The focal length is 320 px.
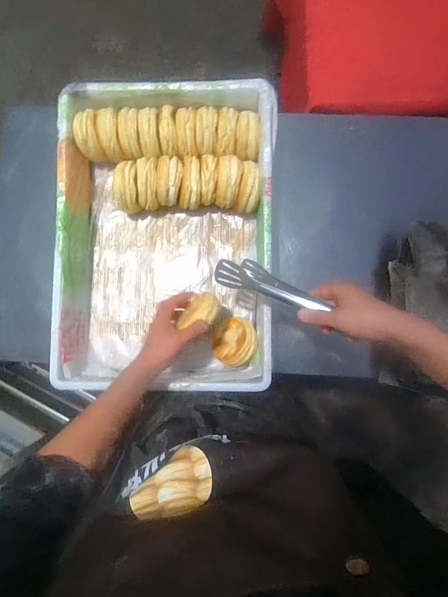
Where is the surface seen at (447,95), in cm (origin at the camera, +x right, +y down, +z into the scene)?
(57.1, -51.9, 82.5)

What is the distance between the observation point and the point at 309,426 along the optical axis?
166.5 cm

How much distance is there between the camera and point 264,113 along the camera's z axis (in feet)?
2.063

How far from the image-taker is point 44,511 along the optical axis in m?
0.354

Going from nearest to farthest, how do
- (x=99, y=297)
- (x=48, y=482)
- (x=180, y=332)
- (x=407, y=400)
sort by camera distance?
(x=48, y=482) < (x=180, y=332) < (x=99, y=297) < (x=407, y=400)

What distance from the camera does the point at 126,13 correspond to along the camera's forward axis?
1670 mm

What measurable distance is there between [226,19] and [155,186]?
151.9cm

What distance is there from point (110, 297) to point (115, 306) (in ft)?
0.076

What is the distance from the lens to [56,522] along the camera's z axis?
14.10 inches

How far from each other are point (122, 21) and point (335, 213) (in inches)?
67.53

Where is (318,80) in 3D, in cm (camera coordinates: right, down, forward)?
(25.7, -59.3, 87.8)

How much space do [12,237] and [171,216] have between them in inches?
14.58

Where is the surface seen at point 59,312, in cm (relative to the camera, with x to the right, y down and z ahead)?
(-31.2, 2.7, 61.2)

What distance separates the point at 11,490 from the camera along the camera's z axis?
357 millimetres

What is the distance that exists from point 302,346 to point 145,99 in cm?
61.0

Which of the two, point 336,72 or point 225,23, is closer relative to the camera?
point 336,72

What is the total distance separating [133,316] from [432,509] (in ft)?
5.425

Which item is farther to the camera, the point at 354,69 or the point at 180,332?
the point at 354,69

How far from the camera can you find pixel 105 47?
1.629 meters

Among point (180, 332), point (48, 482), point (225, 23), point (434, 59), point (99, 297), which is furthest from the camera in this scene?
point (225, 23)

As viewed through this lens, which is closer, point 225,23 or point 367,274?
point 367,274

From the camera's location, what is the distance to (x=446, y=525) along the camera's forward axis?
1431mm

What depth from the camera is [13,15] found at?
1.665 m
